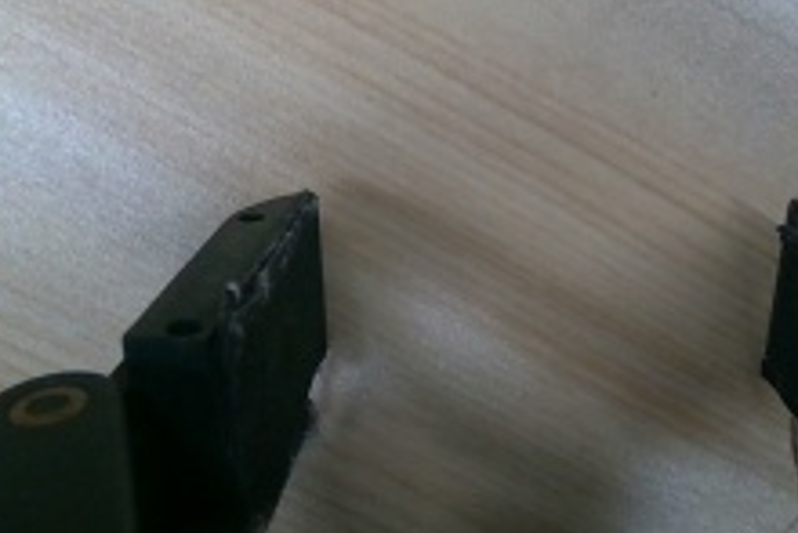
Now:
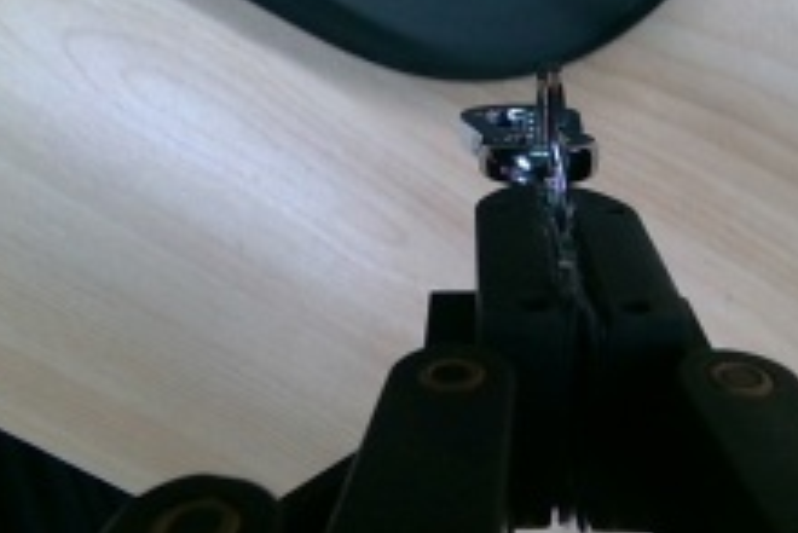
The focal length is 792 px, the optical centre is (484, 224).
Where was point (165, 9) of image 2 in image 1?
out of view
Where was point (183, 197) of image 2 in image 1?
out of view
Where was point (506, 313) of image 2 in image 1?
on the gripper
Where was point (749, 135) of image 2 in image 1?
out of view
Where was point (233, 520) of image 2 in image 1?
on the gripper
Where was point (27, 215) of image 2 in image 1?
out of view
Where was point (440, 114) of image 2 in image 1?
out of view
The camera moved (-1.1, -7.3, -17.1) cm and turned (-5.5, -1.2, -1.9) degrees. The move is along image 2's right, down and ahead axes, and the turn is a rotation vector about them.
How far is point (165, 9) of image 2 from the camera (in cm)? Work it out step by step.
Match in image 1: out of view, so can't triangulate
Depth ≈ 24.4 cm
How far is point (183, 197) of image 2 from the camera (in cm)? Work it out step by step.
Match in image 1: out of view, so can't triangulate
Depth ≈ 25.8 cm
